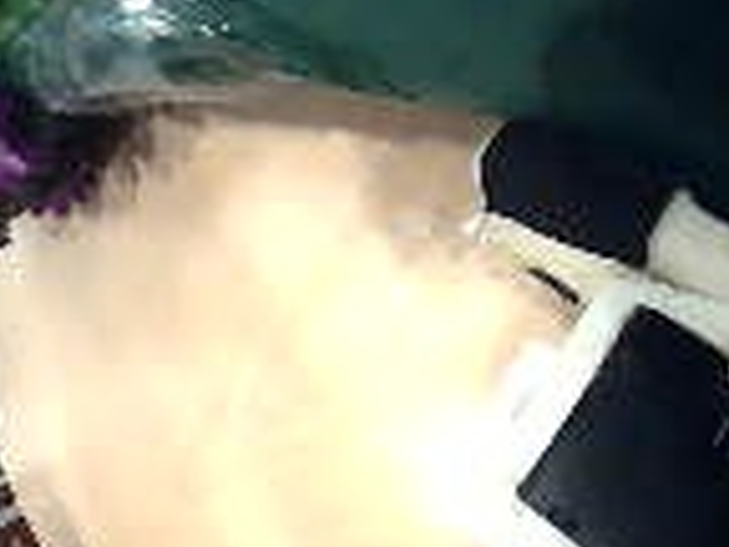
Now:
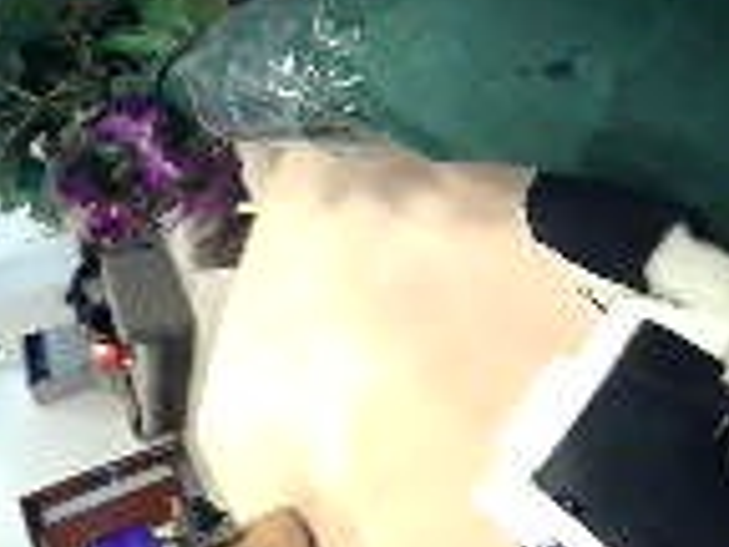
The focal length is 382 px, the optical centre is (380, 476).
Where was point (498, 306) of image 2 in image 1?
[126, 305]
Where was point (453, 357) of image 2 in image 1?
[113, 383]
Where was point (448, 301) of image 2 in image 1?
[96, 307]
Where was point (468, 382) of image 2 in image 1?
[130, 417]
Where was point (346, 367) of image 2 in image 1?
[62, 401]
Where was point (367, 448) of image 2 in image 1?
[99, 498]
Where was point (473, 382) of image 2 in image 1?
[133, 417]
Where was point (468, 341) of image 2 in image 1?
[116, 361]
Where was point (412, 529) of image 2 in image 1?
out of view
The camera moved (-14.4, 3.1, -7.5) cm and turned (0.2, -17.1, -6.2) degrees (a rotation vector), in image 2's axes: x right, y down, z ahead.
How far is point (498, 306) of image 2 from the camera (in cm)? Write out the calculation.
Match in image 1: (126, 305)
Lens distortion: too large to triangulate
Depth by eye: about 25.1 cm
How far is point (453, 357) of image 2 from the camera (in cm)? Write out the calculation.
Match in image 1: (113, 383)
Lens distortion: too large to triangulate
Depth by eye: about 30.1 cm
